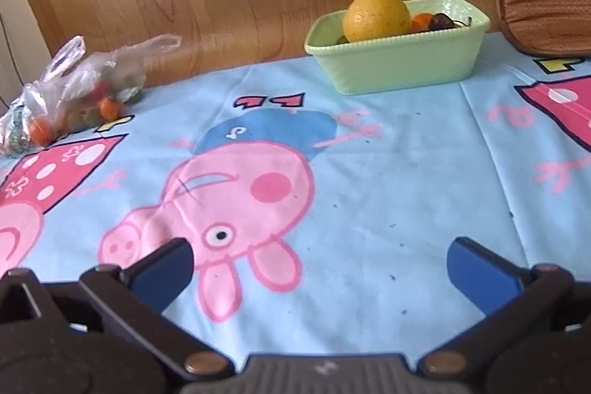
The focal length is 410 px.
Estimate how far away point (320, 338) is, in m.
0.17
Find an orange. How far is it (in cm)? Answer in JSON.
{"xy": [377, 13], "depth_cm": 34.7}
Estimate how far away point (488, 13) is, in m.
0.49
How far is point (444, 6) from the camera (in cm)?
44.1
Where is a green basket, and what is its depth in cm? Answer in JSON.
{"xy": [428, 57], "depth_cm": 33.5}
